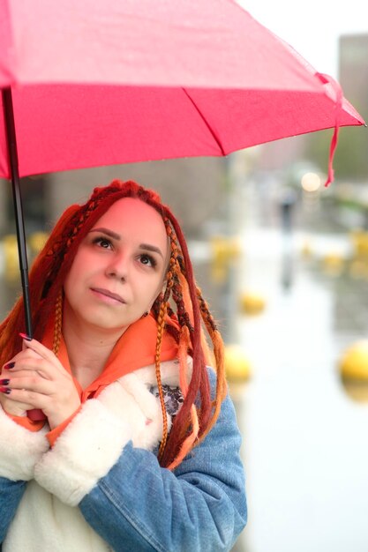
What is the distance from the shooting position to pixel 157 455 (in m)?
2.09

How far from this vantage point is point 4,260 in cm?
1675

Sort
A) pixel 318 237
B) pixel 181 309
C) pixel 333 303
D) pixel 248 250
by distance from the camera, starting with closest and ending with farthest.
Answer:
pixel 181 309
pixel 333 303
pixel 248 250
pixel 318 237

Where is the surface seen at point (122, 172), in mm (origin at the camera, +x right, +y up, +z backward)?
(-1376, 2309, -19688)

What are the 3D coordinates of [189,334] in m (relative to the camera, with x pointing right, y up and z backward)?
(0.01, -0.15, -2.26)

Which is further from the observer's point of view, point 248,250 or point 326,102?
point 248,250

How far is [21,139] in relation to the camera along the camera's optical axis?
8.80ft

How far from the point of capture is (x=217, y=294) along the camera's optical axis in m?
12.8

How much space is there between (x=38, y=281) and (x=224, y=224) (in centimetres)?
2826

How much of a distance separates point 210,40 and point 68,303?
2.53ft

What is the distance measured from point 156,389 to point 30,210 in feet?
69.4

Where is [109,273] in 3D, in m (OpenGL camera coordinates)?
(-0.18, 0.01, -2.10)

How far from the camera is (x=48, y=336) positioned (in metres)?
2.21

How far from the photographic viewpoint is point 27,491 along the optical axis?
2.01 m

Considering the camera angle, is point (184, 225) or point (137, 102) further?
point (184, 225)

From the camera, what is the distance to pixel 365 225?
84.5ft

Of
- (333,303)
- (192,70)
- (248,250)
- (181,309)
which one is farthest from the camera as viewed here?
(248,250)

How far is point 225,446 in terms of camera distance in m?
2.13

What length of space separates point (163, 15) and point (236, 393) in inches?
216

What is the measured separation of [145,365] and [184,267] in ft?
0.99

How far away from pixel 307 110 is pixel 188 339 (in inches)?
28.5

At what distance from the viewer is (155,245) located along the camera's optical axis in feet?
7.11

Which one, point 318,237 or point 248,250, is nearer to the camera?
point 248,250
